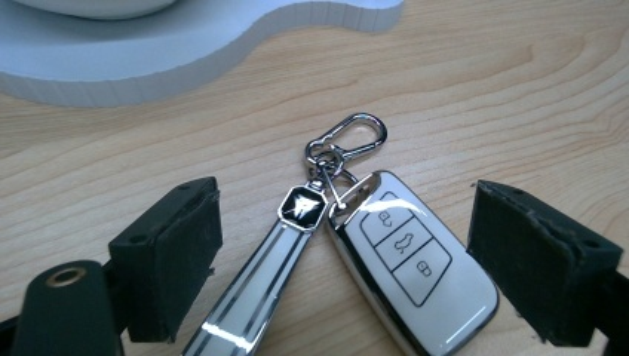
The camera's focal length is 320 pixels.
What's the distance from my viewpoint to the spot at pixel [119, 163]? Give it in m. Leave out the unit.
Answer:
0.133
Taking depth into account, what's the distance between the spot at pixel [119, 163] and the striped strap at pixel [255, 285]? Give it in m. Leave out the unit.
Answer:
0.080
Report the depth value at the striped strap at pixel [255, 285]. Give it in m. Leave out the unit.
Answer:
0.105
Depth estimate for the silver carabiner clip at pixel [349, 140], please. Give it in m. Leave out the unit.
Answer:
0.156
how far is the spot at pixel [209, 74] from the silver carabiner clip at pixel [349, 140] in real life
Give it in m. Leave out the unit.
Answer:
0.077
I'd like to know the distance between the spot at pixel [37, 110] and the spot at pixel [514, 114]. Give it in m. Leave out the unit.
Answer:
0.239
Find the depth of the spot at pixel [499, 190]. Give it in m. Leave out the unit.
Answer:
0.081
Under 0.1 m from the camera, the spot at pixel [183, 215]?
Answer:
yes
